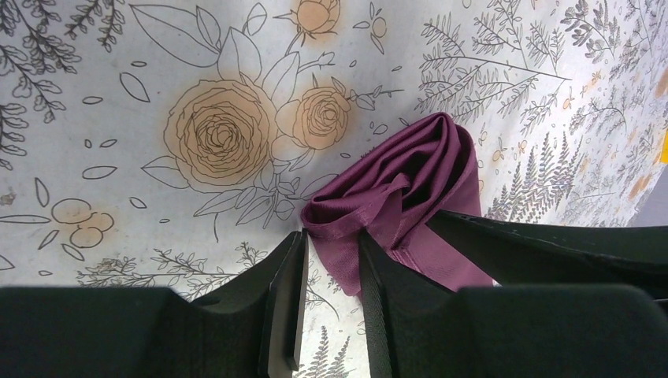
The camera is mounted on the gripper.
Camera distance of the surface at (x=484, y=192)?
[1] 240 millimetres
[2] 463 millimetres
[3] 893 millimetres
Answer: [1] 240 millimetres
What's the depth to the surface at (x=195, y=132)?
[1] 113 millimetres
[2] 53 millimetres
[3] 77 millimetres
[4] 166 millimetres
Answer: [1] 113 millimetres
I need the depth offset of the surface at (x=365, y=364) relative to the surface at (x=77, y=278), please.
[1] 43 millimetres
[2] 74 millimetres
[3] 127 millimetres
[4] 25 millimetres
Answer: [3] 127 millimetres
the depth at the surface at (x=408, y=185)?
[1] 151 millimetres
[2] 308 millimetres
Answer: [1] 151 millimetres
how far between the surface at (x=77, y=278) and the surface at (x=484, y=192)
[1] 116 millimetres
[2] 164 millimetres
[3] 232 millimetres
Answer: [3] 232 millimetres
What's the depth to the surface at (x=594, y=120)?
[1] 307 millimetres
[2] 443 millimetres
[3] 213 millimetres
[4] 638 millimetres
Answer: [1] 307 millimetres
